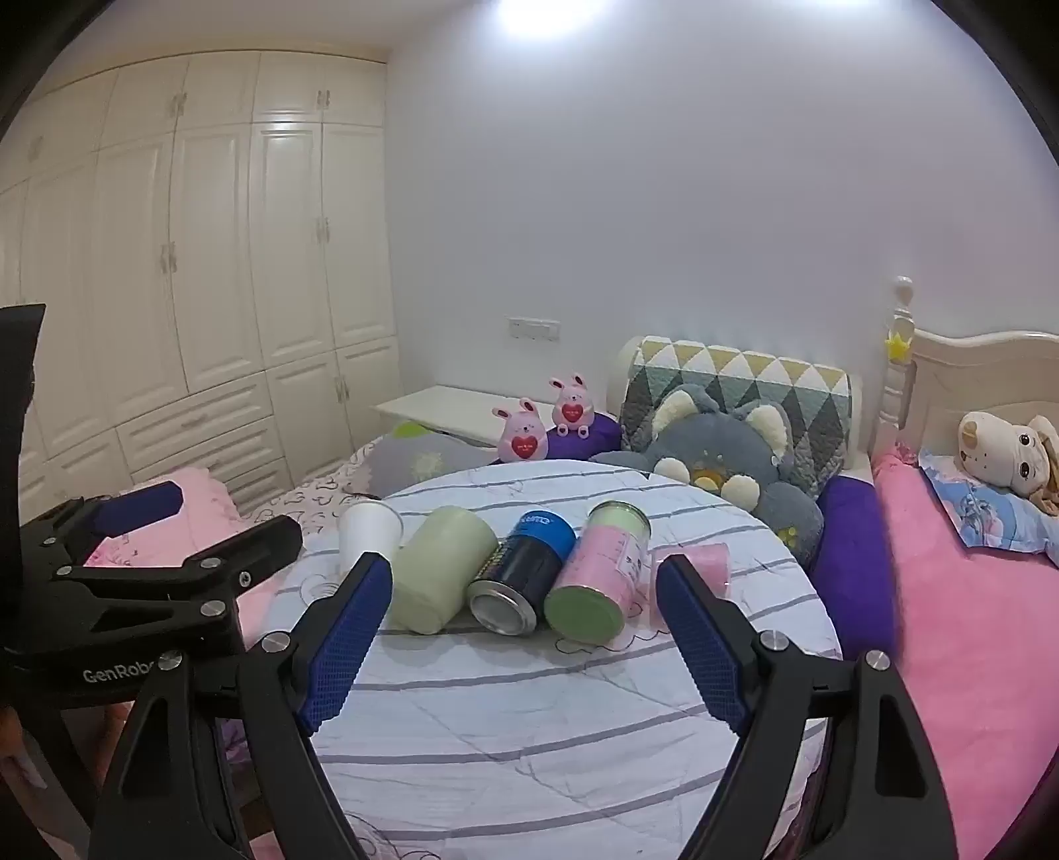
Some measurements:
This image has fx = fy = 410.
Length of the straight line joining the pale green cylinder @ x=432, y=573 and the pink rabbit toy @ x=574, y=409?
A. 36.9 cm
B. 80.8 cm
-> B
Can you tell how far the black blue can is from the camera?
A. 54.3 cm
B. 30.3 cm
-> B
